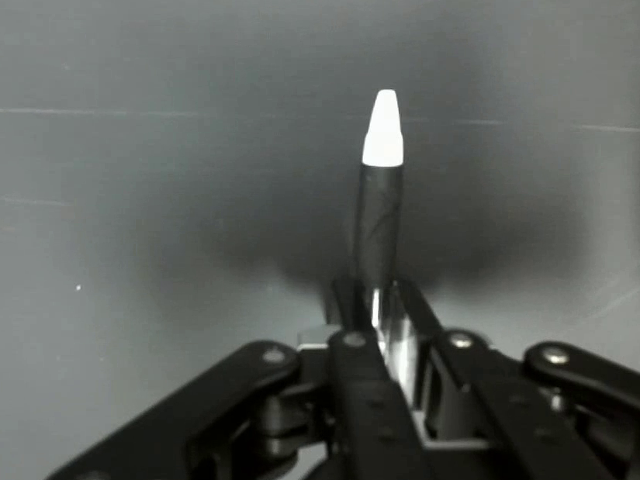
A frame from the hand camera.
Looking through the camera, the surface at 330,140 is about 160 millimeters away.
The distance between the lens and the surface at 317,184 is 164 millimeters.
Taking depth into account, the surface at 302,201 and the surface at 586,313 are 92 millimeters apart.
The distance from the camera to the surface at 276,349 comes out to 120 millimeters.
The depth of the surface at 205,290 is 172 millimeters.
